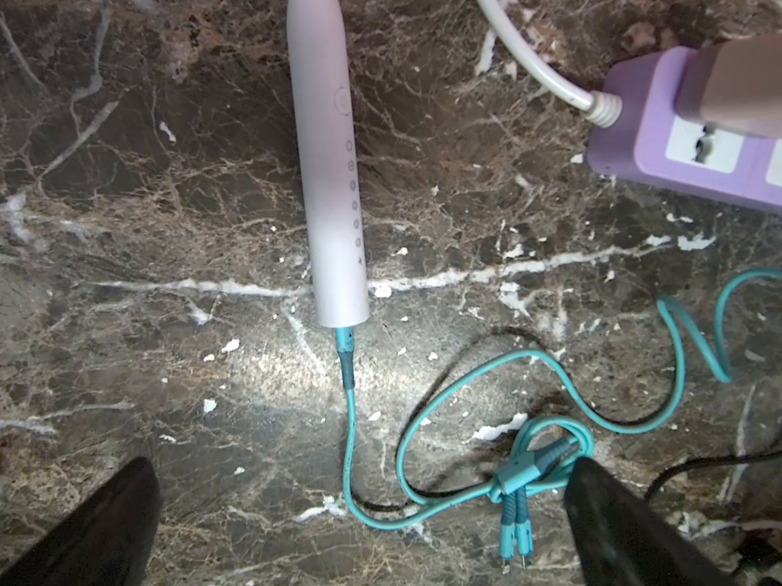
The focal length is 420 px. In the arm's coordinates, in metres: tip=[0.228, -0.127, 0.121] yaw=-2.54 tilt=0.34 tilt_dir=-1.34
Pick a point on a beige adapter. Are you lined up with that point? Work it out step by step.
Beige adapter: pixel (753, 86)
Going straight down, the gripper lands at: (333, 334)
Offset right in the image: about 0.139 m
Offset up in the image: about 0.091 m
Image right, in the arm's axes = (cos(yaw), sin(yaw)) = (cos(-2.54), sin(-2.54)) = (-0.824, -0.566)
Image up, in the arm's axes = (-sin(yaw), cos(yaw)) = (0.566, -0.824)
Move = offset right * image right + offset up * image up = 0.139 * (-0.824, -0.566) + 0.091 * (0.566, -0.824) = (-0.063, -0.154) m
Goal = tip + move = (0.228, -0.127) + (-0.063, -0.154) = (0.165, -0.281) m
Length of the move = sqrt((-0.063)^2 + (-0.154)^2) = 0.166 m
Lined up (within 0.02 m)? 0.166 >= 0.02, so no
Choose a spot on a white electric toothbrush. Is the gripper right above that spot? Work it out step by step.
White electric toothbrush: pixel (313, 8)
Going straight down, the gripper lands at: (333, 334)
Offset right in the image: about -0.006 m
Offset up in the image: about 0.124 m
Image right, in the arm's axes = (cos(yaw), sin(yaw)) = (cos(-2.54), sin(-2.54)) = (-0.824, -0.566)
Image up, in the arm's axes = (-sin(yaw), cos(yaw)) = (0.566, -0.824)
Move = offset right * image right + offset up * image up = -0.006 * (-0.824, -0.566) + 0.124 * (0.566, -0.824) = (0.075, -0.099) m
Goal = tip + move = (0.228, -0.127) + (0.075, -0.099) = (0.303, -0.226) m
Length of the move = sqrt(0.075^2 + (-0.099)^2) = 0.124 m
Lined up (within 0.02 m)? 0.124 >= 0.02, so no
